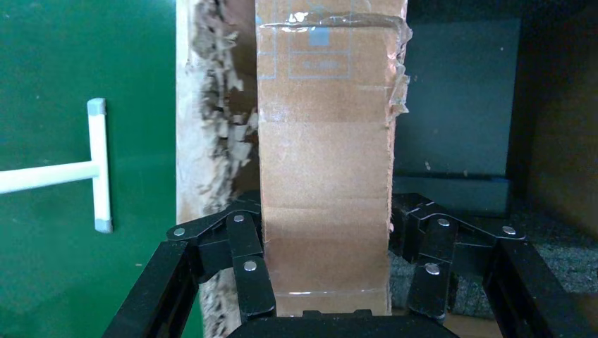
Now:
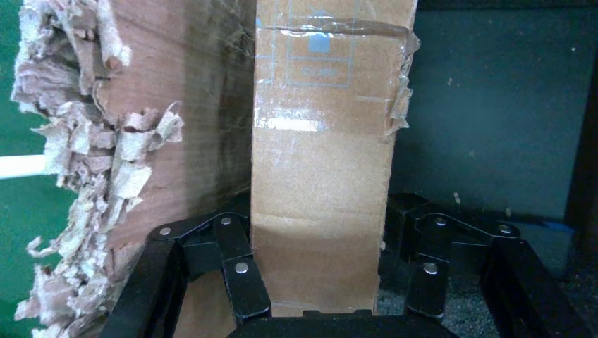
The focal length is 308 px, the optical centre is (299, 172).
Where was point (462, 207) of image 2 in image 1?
[432, 172]
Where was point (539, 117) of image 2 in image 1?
[482, 100]
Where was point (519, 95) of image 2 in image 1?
[466, 85]
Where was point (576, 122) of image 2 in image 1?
[508, 103]
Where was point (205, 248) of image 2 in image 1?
on the gripper
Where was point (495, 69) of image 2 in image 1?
[448, 66]
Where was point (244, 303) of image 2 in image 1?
on the gripper
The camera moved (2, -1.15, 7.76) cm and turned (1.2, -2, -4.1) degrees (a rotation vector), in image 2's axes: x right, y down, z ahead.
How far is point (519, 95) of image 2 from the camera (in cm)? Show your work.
Same point in image 1: (466, 85)
Lens distortion: small
Without the rotation = (466, 85) rotated by (-1.2, 2, 4.1) degrees = (485, 103)
Shift in x = 485 − 519 = -34 px
Pixels from centre = 485 − 299 = 186 px
Depth = (focal length × move right − pixels from centre × move ahead) / shift = (308 × 2 − 186 × 7.76) / (-34) = (616 − 1443.36) / (-34) = -827.36 / (-34) = 24.3 cm
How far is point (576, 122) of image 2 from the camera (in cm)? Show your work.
Same point in image 1: (508, 103)
Lens distortion: small
Without the rotation = (508, 103) rotated by (-1.2, 2, 4.1) degrees = (528, 124)
Shift in x = 528 − 576 = -48 px
Pixels from centre = 528 − 299 = 229 px
Depth = (focal length × move right − pixels from centre × move ahead) / shift = (308 × 2 − 229 × 7.76) / (-48) = (616 − 1777.04) / (-48) = -1161.04 / (-48) = 24.2 cm
